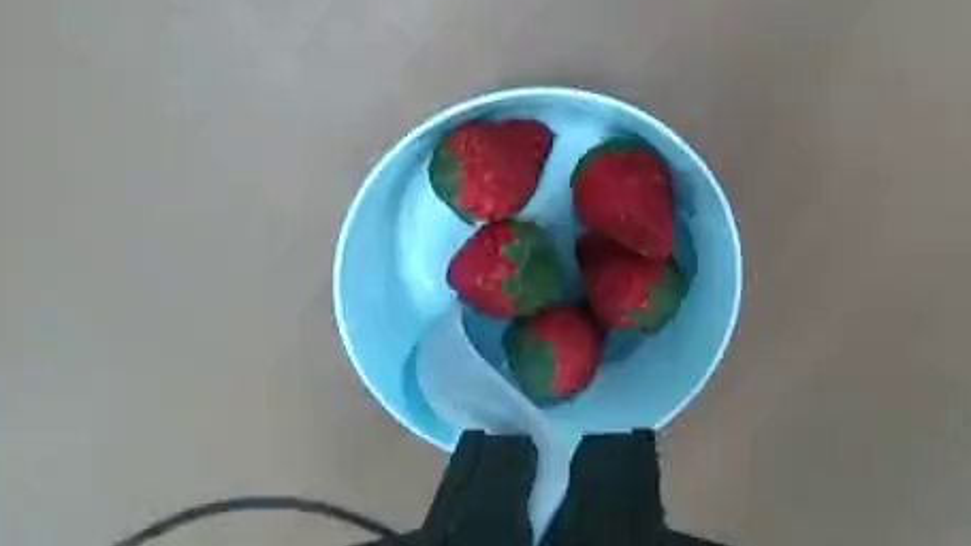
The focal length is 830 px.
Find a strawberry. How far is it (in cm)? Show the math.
Location: (487, 163)
Edge pixels: (430, 170), (540, 170)
Size in the image = 540 - 430 = 110 px
Actual size: about 3.3 cm
Distance = focal length * actual size / size in the image = 830 * 3.3 / 110 = 24.9 cm
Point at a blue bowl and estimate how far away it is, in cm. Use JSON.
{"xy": [402, 237], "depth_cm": 26.7}
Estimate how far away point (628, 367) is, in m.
0.275
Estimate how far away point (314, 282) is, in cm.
28.0
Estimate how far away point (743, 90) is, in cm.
28.4
